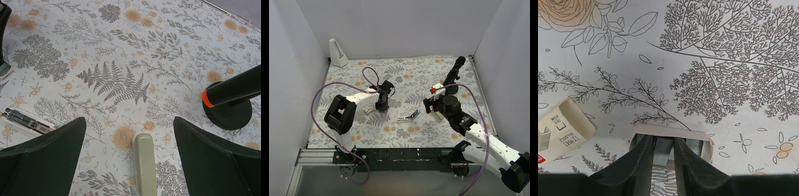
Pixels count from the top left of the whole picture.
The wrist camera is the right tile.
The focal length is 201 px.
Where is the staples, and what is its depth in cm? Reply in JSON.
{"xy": [664, 153], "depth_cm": 16.4}
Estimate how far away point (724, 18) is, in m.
0.11
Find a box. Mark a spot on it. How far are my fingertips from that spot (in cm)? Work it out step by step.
Where the fingertips would meet: at (663, 139), depth ~ 14.9 cm
Box: at (551, 131), depth ~ 13.7 cm
Forward = object depth - fingertip depth = 13.7 - 14.9 = -1.2 cm
Right of the fingertips ~ -7.7 cm
Down from the fingertips ~ -0.7 cm
Total distance = sqrt(forward**2 + right**2 + down**2) = sqrt((-1.2)**2 + (-7.7)**2 + (-0.7)**2) = 7.8 cm
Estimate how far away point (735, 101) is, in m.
0.14
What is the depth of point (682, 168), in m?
0.09
